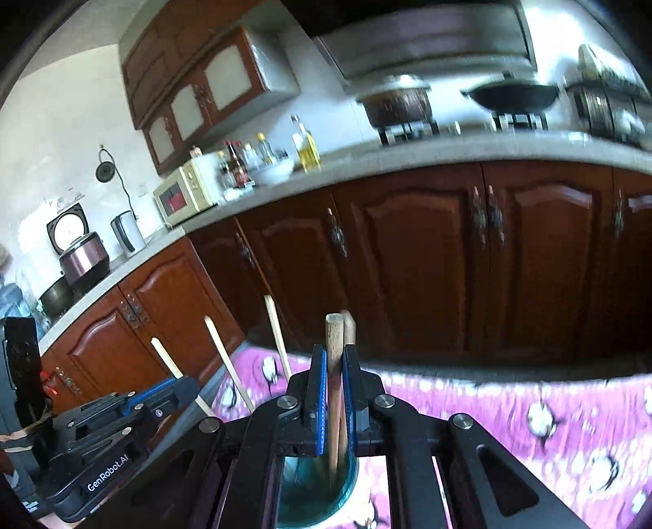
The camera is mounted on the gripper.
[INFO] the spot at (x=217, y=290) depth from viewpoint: 120.0 centimeters
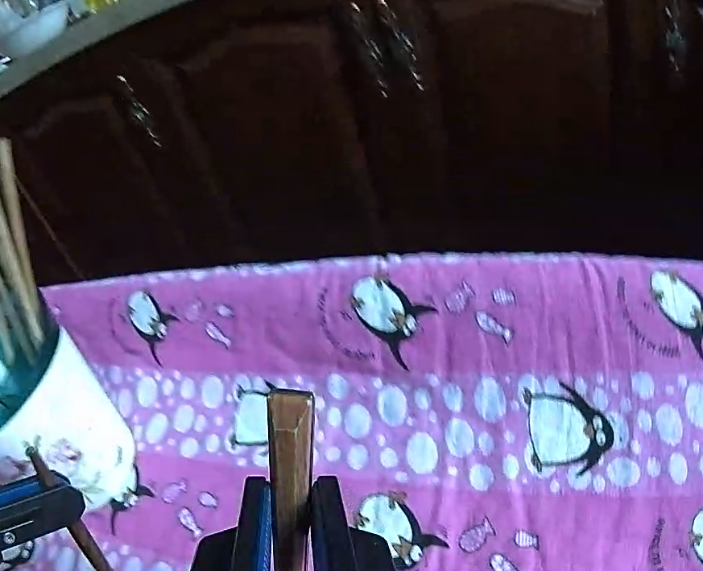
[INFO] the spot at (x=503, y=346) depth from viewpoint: 28.7 centimeters
